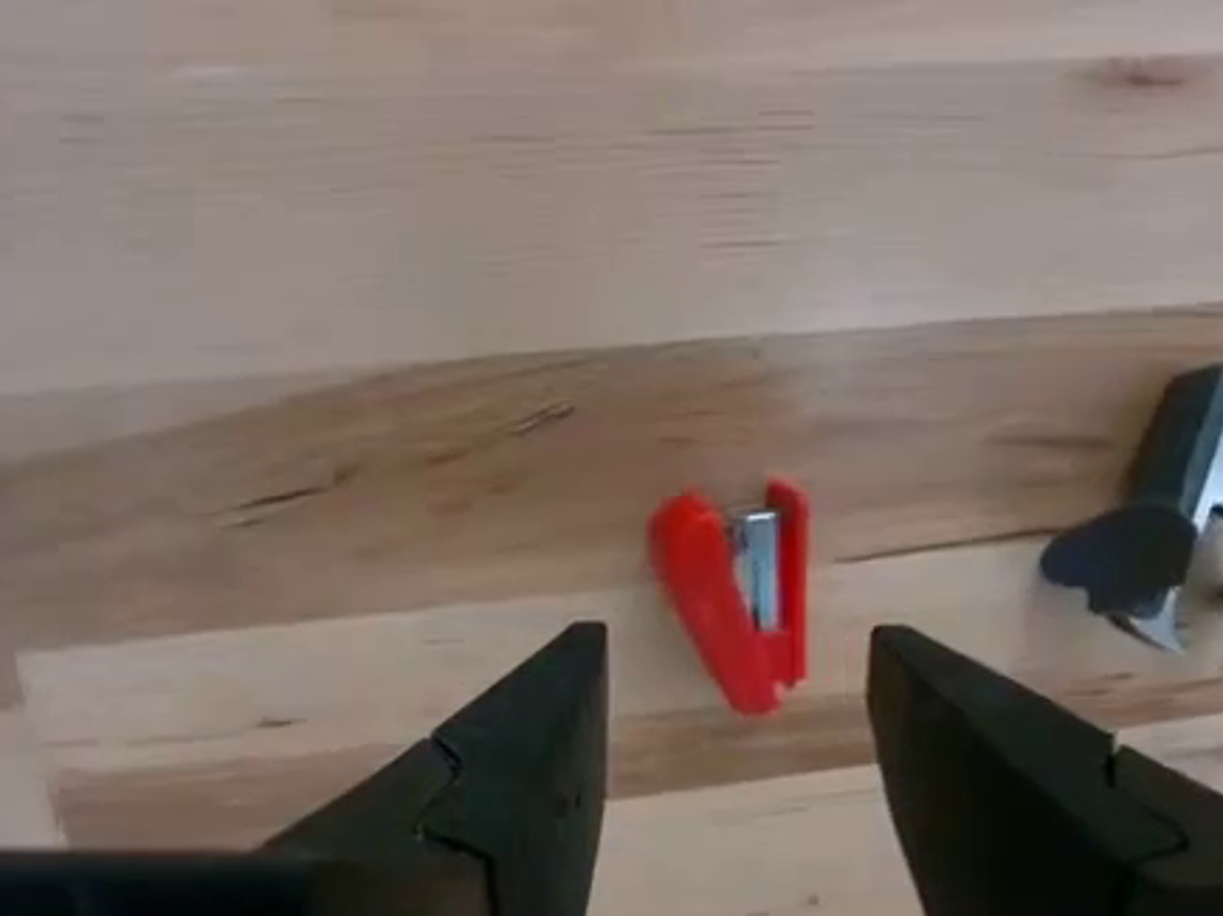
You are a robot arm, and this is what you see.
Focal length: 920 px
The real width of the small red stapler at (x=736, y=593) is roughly 2.7 centimeters.
